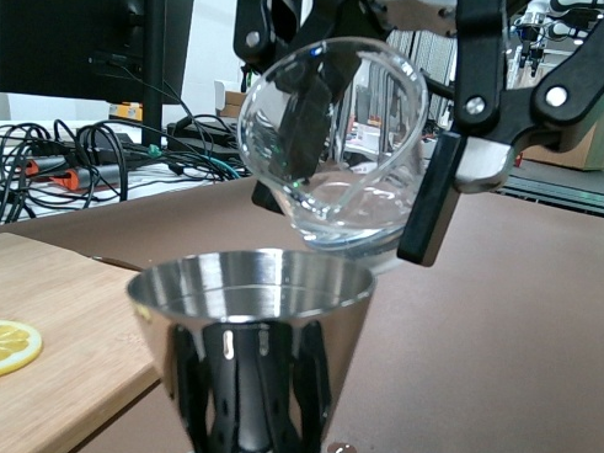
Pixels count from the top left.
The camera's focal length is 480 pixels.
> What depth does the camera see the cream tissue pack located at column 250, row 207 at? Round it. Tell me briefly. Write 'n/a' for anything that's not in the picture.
n/a
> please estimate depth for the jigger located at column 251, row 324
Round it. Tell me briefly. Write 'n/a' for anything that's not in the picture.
7cm from the camera.
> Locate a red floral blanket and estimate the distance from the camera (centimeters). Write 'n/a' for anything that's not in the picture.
n/a
